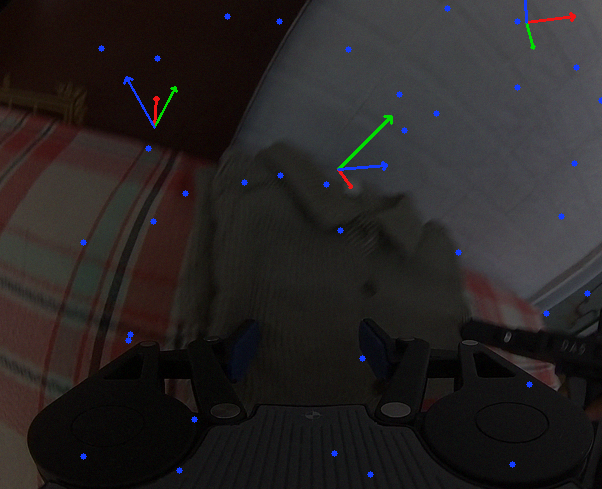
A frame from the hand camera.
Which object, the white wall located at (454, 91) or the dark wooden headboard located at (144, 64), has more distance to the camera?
the white wall
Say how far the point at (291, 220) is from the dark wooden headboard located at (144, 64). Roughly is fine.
Around 200 millimetres.
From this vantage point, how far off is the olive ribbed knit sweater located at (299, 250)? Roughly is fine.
Close to 194 millimetres.
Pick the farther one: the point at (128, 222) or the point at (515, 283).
Probably the point at (515, 283).
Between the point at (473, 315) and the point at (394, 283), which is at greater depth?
It would be the point at (473, 315).
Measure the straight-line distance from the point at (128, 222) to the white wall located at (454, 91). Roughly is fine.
Roughly 313 millimetres.
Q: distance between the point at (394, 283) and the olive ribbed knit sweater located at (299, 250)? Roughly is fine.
Roughly 83 millimetres.
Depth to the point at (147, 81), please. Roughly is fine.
Approximately 209 millimetres.
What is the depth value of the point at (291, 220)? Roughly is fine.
I'd estimate 205 millimetres.
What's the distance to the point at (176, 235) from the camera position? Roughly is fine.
It's about 208 millimetres away.
